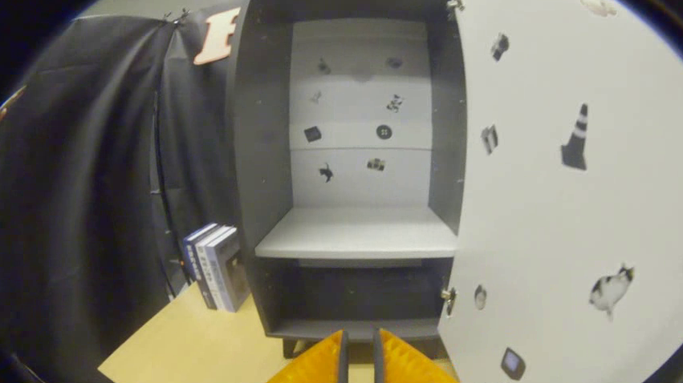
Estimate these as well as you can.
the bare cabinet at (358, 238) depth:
18.3 in
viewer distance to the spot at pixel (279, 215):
22.0 in
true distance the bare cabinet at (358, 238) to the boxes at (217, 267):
16.5 in
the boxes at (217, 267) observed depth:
24.7 in
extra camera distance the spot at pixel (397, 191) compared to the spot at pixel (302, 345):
5.5 in
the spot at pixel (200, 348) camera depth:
18.7 in
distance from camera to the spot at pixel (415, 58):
22.9 in
